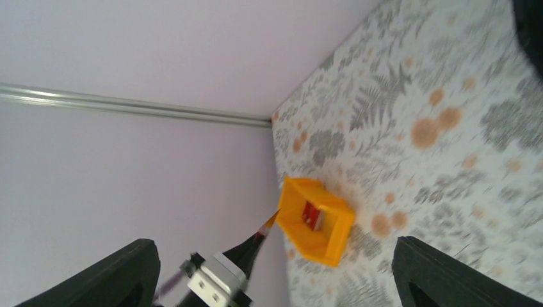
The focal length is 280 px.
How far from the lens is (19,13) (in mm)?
453

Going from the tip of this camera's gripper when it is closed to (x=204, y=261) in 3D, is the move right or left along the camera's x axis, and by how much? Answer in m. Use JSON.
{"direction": "left", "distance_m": 0.074}

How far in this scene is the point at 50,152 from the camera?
622 millimetres

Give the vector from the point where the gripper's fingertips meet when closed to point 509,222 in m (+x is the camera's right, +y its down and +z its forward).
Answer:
(0.270, 0.042, 0.217)

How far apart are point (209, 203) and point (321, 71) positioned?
44.7cm

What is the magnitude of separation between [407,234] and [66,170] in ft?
2.355

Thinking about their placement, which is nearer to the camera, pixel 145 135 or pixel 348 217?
pixel 348 217

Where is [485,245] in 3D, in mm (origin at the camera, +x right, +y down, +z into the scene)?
(260, 110, 332)

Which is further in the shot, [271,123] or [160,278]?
[271,123]

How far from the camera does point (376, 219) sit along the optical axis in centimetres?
48.5

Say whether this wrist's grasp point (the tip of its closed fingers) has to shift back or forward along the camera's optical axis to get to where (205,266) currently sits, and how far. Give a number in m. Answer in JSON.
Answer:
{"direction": "forward", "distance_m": 0.186}

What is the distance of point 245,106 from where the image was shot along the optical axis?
32.29 inches

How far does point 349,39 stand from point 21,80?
0.727m

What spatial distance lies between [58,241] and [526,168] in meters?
0.802

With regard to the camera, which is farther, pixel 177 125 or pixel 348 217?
pixel 177 125

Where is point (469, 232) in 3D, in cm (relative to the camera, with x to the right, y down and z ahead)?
(25.2, 9.8, 34.9)

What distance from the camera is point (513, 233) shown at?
0.309 metres

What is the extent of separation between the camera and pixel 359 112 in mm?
536

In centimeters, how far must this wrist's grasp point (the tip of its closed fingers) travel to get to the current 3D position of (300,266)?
64.5

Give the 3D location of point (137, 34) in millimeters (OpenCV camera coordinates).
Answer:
(-255, -230, 515)

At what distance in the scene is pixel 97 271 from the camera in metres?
0.069

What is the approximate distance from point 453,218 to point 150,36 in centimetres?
59.4

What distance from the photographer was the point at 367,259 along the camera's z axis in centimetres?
49.6

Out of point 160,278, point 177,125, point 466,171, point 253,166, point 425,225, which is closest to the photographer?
point 466,171

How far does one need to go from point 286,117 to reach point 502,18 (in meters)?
0.525

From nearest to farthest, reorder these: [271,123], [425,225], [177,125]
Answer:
[425,225], [177,125], [271,123]

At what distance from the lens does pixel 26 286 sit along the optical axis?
21.02 inches
